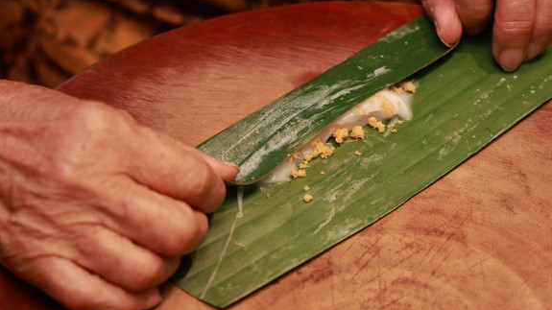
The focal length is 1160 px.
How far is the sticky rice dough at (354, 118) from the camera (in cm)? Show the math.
Edge pixels: (262, 178), (411, 104)
Physical span ≈ 8.3 cm
Apparent span = √((411 − 262)² + (178 − 104)²) = 166 px
Depth = focal length × physical span ÷ apparent span = 1160 × 8.3 ÷ 166 = 58.0 cm
